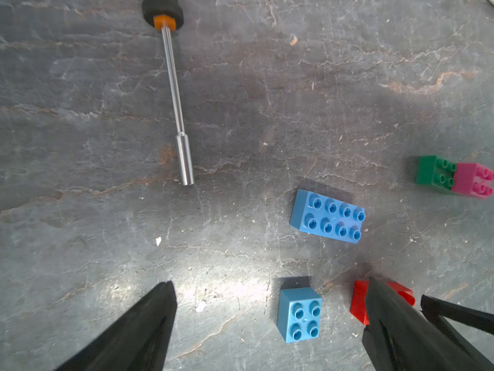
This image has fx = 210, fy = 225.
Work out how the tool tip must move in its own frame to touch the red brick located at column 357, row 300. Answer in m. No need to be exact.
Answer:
0.09 meters to the right, 0.11 meters down and 0.07 meters forward
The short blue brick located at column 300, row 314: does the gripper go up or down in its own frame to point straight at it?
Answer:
down
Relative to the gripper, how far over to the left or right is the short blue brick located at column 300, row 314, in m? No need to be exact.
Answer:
0.03 meters to the right
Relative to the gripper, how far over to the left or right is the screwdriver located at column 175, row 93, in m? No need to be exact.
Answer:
0.06 meters to the left
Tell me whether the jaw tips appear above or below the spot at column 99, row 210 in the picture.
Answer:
below
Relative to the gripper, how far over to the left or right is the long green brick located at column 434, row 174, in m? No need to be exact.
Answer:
0.19 meters to the right
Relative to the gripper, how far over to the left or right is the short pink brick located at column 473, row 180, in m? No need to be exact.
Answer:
0.22 meters to the right
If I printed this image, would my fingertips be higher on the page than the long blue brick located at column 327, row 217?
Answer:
no
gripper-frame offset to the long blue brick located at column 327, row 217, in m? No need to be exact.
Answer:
0.05 meters to the right, 0.02 meters down and 0.08 meters forward
